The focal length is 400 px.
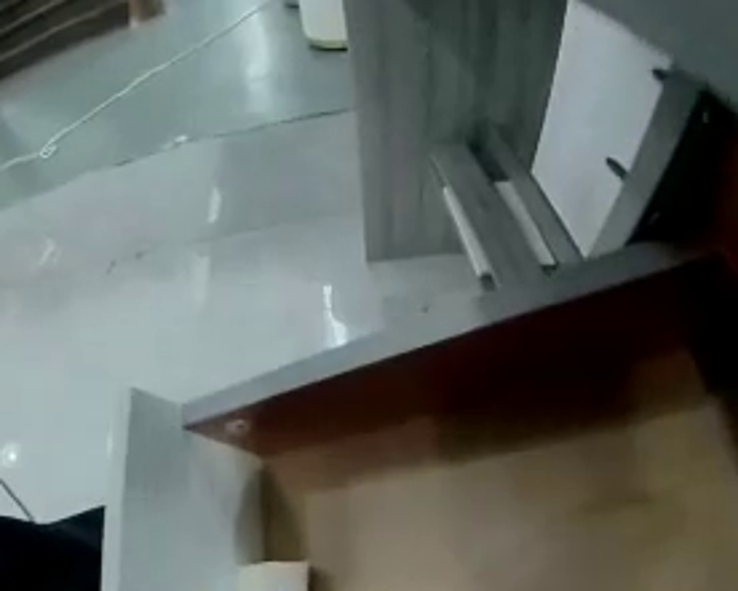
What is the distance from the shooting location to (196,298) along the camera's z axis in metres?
0.978

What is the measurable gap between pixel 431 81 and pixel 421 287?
1.462 feet

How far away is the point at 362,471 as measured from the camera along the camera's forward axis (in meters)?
0.172

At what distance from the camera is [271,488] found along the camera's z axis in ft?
0.621

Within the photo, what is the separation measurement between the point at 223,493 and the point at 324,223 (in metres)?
1.018

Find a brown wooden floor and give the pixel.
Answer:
(573,506)

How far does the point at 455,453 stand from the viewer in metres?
0.158

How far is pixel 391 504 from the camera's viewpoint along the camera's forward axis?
0.159m

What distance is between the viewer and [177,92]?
1.146m

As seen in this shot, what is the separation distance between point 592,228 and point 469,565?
35.02 inches

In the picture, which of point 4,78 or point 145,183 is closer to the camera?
point 145,183

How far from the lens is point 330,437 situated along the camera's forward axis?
0.183 metres

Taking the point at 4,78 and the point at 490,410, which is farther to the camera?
the point at 4,78

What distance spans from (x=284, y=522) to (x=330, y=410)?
0.073 metres

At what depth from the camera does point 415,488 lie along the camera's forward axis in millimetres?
158

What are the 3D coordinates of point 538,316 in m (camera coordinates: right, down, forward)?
(0.051, 0.005, 0.121)

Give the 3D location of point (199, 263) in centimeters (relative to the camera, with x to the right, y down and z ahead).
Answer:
(-45.8, -10.4, 106.0)

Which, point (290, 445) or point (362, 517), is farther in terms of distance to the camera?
point (290, 445)
